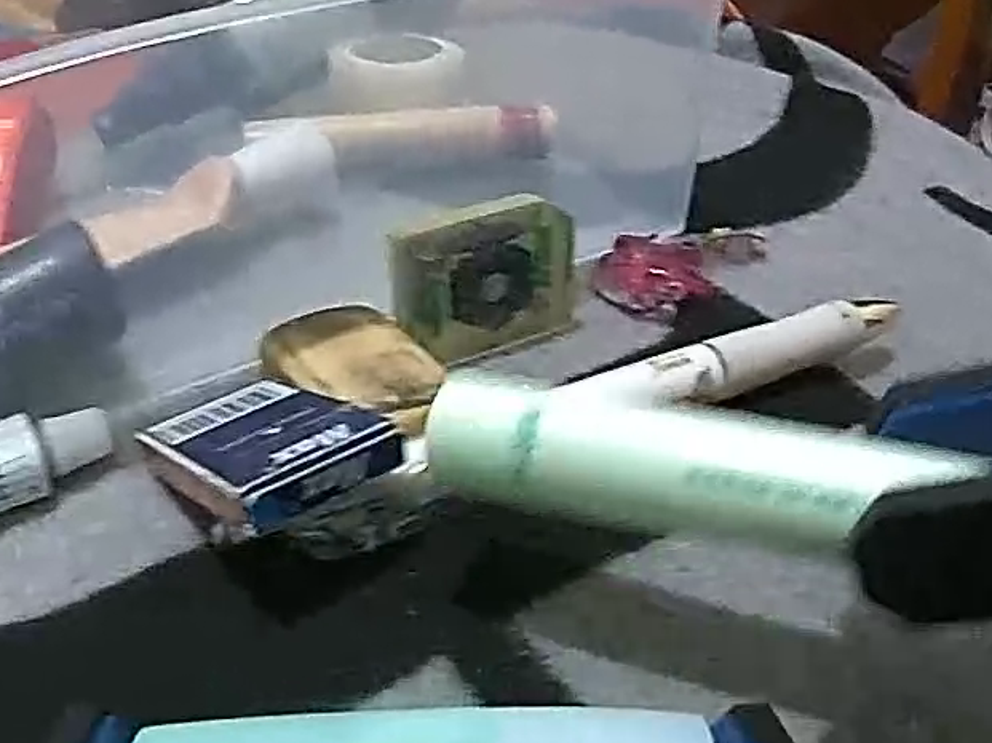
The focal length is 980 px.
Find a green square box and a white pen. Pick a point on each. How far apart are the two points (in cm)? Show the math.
Green square box: pixel (481, 261), depth ≈ 18.8 cm
White pen: pixel (759, 349), depth ≈ 17.7 cm
Offset in the image plane ≈ 5.5 cm
Depth offset = 18.8 − 17.7 = 1.1 cm
Distance = √(offset in the image plane² + depth offset²) = √(5.5² + 1.1²) = 5.6 cm
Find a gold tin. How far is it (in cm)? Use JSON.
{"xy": [344, 357], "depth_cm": 17.7}
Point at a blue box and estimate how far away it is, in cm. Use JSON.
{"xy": [278, 452], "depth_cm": 14.4}
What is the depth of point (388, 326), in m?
0.185
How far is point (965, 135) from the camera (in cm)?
139.2
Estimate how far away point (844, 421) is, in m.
0.179
